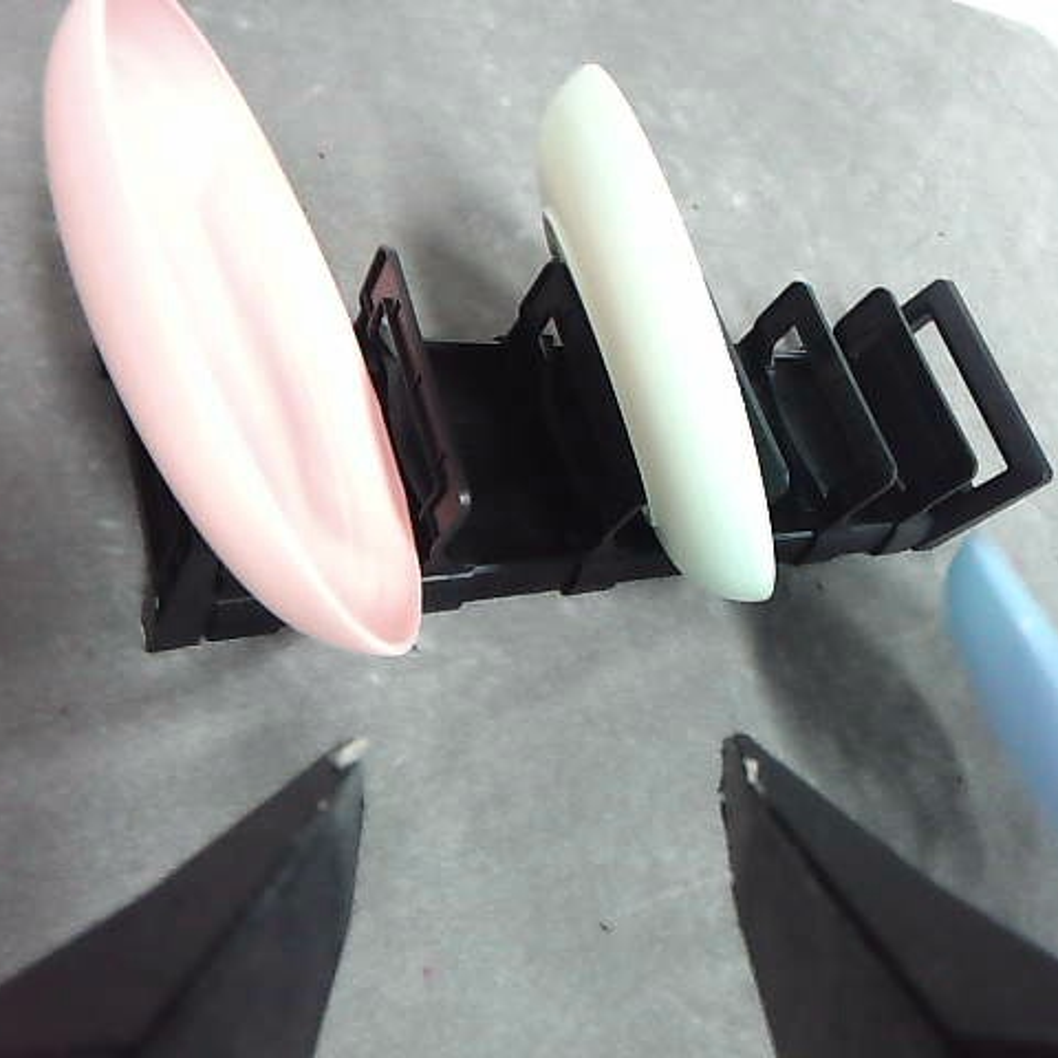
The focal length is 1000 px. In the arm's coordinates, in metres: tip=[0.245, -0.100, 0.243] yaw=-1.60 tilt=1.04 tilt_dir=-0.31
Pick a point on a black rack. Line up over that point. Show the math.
Black rack: pixel (512, 446)
Going straight down, the gripper lands at: (229, 1043)
Offset right in the image ~ 0.071 m
Offset up in the image ~ 0.225 m
Image right, in the arm's axes = (cos(yaw), sin(yaw)) = (cos(-1.60), sin(-1.60)) = (-0.029, -1.000)
Image up, in the arm's axes = (-sin(yaw), cos(yaw)) = (1.000, -0.029)
Move = offset right * image right + offset up * image up = 0.071 * (-0.029, -1.000) + 0.225 * (1.000, -0.029) = (0.223, -0.078) m
Target = tip + move = (0.245, -0.100) + (0.223, -0.078) = (0.468, -0.178) m
Distance to move = sqrt(0.223**2 + (-0.078)**2) = 0.236 m
Lined up already (within 0.02 m)? 0.236 >= 0.02, so no
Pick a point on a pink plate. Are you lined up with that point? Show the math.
Pink plate: pixel (212, 307)
Going straight down, the gripper lands at: (229, 1043)
Offset right in the image ~ -0.054 m
Offset up in the image ~ 0.181 m
Image right, in the arm's axes = (cos(yaw), sin(yaw)) = (cos(-1.60), sin(-1.60)) = (-0.029, -1.000)
Image up, in the arm's axes = (-sin(yaw), cos(yaw)) = (1.000, -0.029)
Move = offset right * image right + offset up * image up = -0.054 * (-0.029, -1.000) + 0.181 * (1.000, -0.029) = (0.183, 0.049) m
Target = tip + move = (0.245, -0.100) + (0.183, 0.049) = (0.428, -0.051) m
Distance to move = sqrt(0.183**2 + 0.049**2) = 0.189 m
Lined up (within 0.02 m)? 0.189 >= 0.02, so no
